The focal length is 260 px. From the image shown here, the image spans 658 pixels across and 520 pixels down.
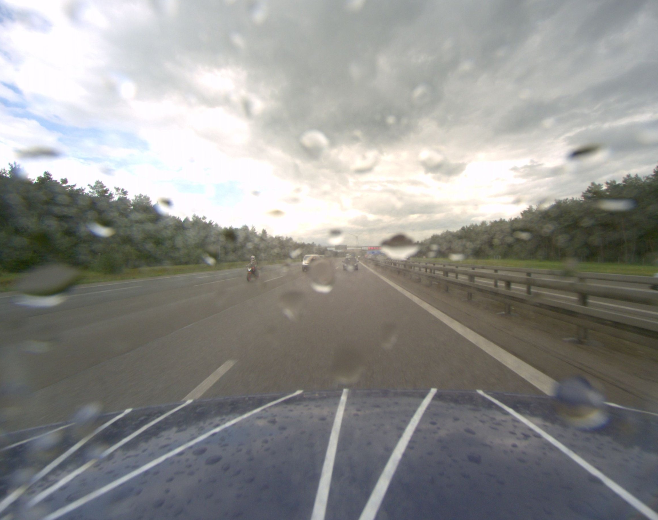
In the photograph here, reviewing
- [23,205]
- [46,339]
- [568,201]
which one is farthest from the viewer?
[568,201]

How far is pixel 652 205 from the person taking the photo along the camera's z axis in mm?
35302

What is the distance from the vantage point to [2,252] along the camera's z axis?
93.9 ft

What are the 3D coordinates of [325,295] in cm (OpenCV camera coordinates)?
(-10, 151, 1102)

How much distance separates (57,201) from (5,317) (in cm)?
3818

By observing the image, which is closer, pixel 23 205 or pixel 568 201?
pixel 23 205

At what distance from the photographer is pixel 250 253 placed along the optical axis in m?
75.8

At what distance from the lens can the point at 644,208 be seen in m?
35.2

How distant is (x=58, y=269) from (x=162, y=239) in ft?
53.4

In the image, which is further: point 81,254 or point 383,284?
point 81,254

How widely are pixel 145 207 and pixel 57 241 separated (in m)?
24.3

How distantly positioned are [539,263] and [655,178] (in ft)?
63.3

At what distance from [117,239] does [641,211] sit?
7894 cm

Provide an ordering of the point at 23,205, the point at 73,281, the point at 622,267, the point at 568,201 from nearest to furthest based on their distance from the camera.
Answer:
the point at 73,281 → the point at 622,267 → the point at 23,205 → the point at 568,201

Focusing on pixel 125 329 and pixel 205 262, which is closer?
pixel 125 329

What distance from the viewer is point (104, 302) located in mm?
11533

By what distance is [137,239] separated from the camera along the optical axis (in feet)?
142

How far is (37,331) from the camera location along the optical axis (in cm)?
702

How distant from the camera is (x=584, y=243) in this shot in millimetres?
48648

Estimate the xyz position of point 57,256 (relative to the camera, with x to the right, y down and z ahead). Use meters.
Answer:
(-30.24, -0.42, 31.43)

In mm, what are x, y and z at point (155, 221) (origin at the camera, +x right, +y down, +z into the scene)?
(-33778, -7554, 53599)

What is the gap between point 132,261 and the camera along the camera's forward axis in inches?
1570

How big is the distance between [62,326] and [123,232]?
126 ft
